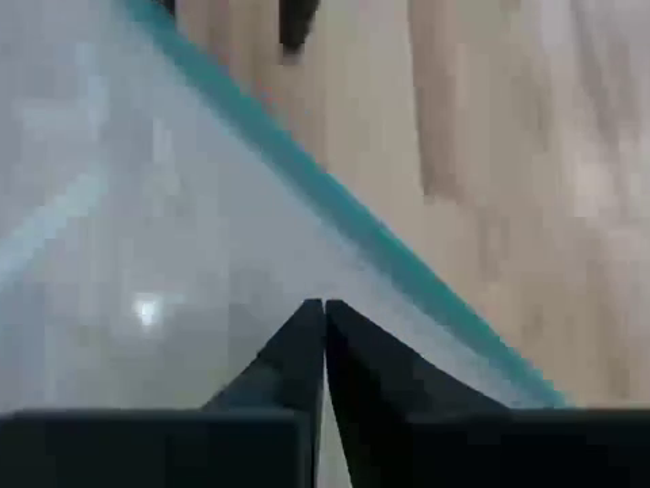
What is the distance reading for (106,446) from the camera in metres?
0.03

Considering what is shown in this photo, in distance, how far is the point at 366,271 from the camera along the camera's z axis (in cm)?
15.6

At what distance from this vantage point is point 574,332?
0.17 metres

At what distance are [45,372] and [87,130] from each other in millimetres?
80

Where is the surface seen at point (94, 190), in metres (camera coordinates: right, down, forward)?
(-0.075, -0.017, 0.135)

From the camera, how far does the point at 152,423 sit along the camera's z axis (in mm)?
33

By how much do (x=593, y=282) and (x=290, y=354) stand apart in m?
0.15

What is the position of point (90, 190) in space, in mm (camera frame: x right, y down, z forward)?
(-76, -17, 135)

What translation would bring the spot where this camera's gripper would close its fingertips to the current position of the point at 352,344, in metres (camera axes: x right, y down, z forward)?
(0.005, -0.002, -0.029)

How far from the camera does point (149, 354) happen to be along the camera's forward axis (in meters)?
0.14

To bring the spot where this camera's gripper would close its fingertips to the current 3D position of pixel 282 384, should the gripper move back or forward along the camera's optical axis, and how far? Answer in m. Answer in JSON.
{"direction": "back", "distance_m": 0.046}

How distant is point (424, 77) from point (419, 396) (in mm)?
143

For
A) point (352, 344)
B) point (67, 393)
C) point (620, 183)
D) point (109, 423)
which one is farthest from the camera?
point (620, 183)

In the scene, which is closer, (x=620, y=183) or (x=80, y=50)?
(x=80, y=50)

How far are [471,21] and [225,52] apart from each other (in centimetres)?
10.2

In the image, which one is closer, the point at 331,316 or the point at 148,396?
the point at 331,316

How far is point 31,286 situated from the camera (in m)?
0.14

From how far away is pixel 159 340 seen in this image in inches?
5.73

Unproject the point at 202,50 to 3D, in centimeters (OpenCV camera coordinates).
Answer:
(-4.3, -6.8, 15.2)

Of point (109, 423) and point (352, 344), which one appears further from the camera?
point (352, 344)

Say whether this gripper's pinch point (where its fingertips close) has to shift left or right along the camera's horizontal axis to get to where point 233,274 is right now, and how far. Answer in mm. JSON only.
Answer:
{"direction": "left", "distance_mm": 33}

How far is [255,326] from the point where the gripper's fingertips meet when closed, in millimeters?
50

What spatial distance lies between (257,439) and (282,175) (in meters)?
0.13

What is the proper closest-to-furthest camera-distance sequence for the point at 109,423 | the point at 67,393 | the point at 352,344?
the point at 109,423 < the point at 352,344 < the point at 67,393

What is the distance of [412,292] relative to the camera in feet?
0.52

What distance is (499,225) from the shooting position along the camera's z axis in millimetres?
172

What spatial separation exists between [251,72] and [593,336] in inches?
6.39
